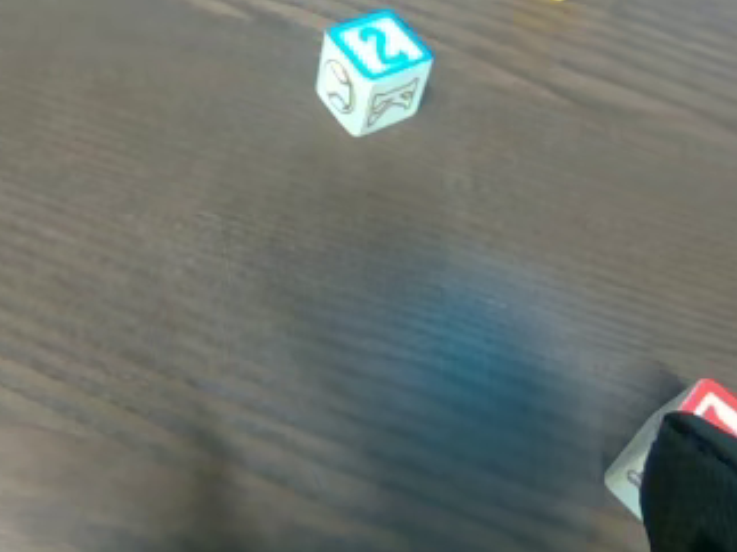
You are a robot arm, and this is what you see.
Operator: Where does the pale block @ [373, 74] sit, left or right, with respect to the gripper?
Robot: Right, as far as I can tell.
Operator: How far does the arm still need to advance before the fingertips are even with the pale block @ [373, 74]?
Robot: About 176 mm.
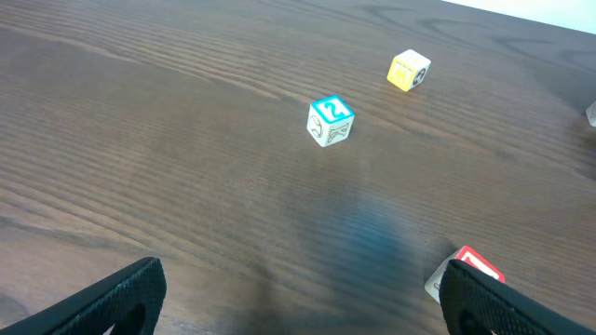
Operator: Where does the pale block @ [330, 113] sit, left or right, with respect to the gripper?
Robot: Right, as far as I can tell.
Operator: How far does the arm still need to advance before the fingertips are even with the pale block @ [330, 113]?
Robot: About 183 mm.
